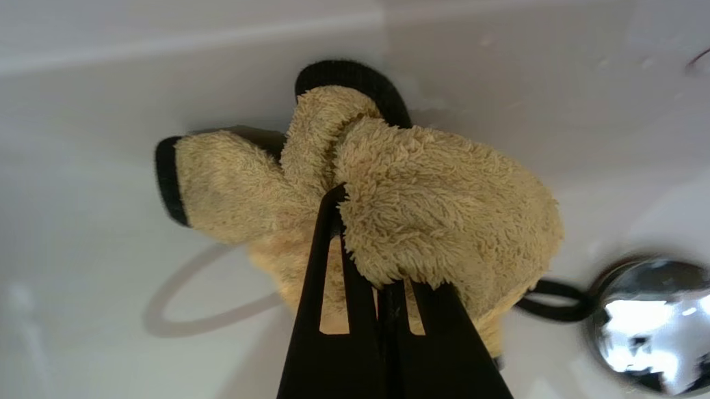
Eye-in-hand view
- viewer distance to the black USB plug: not visible
- drain plug position in the image: (669, 326)
